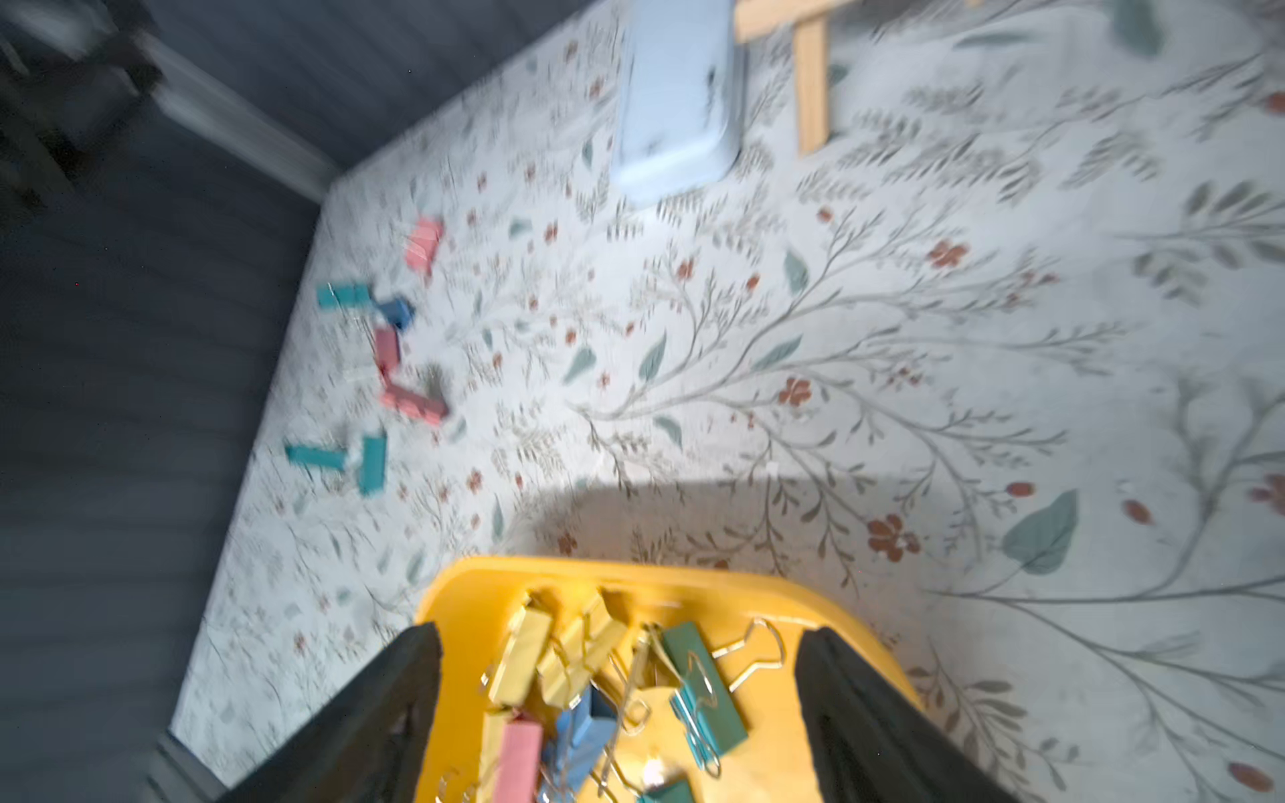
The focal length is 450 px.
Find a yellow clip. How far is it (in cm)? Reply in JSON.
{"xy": [573, 659], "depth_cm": 23.8}
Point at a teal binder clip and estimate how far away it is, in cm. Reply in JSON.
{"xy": [372, 444], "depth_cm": 42.9}
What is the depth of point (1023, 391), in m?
0.185
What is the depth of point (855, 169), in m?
0.251
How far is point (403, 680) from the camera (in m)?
0.080
